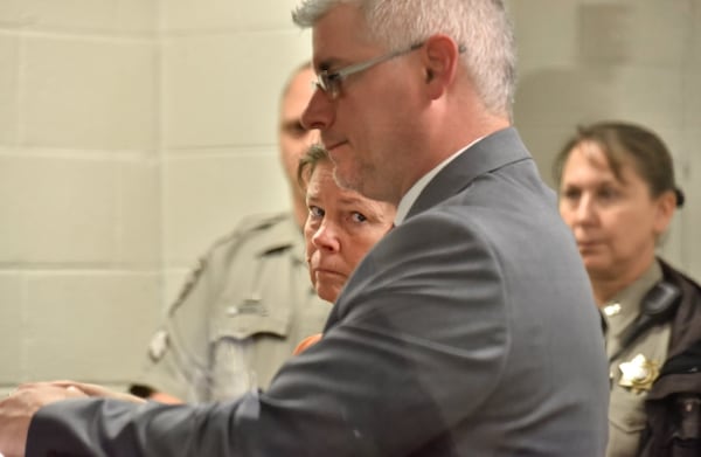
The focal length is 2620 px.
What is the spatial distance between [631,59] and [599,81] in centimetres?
10

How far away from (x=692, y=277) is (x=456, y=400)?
342 centimetres

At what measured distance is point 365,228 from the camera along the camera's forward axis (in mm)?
3521

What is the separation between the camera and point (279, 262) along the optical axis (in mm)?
5117

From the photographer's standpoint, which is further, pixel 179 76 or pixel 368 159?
pixel 179 76

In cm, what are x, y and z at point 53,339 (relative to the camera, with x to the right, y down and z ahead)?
(-65, 24, 570)

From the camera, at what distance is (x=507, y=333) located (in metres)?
2.42

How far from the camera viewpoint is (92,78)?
5.80m

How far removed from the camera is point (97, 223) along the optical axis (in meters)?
5.79

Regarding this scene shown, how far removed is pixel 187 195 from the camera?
587 centimetres

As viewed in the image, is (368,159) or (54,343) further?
(54,343)

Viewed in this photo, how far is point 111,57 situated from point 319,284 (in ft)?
8.14

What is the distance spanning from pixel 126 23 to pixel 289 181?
0.77m

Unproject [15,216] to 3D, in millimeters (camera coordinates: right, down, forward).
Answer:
(-723, -25, 5668)

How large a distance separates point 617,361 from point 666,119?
3.78 ft

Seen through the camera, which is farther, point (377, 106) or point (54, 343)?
point (54, 343)

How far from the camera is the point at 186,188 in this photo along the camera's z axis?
587 cm

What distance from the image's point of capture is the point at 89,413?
258 centimetres

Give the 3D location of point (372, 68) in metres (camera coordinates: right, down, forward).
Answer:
(0.02, -0.17, 2.71)

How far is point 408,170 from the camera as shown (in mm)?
2740

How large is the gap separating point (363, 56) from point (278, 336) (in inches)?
89.7
